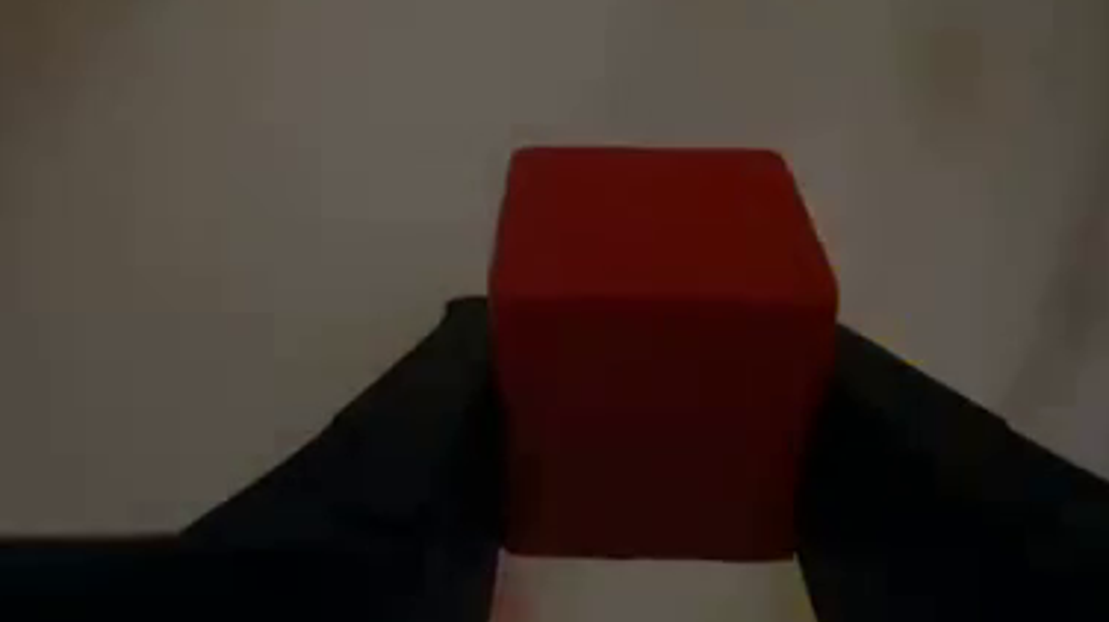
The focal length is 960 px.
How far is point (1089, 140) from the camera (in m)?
0.263
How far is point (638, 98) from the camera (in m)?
0.225
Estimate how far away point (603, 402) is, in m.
0.086
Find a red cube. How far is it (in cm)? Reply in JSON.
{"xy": [665, 349], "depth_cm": 8.3}
